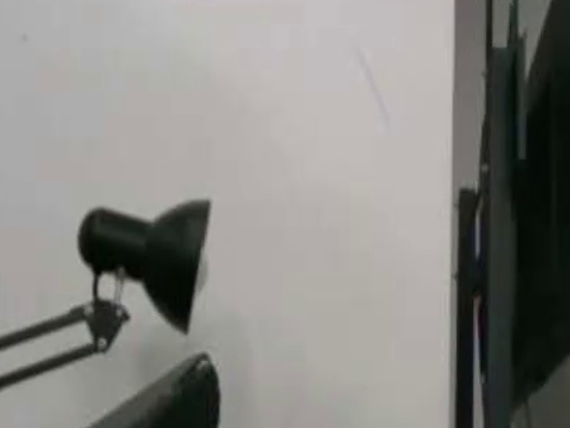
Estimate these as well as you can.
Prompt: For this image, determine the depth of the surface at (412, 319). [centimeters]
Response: 95.2 cm from the camera.

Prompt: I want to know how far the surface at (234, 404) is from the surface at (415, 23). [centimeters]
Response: Approximately 50.2 cm.

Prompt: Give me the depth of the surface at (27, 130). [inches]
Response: The depth is 42.7 in.

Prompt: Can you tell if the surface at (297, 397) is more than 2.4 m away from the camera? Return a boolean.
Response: false

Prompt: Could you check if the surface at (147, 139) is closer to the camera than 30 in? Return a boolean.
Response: false

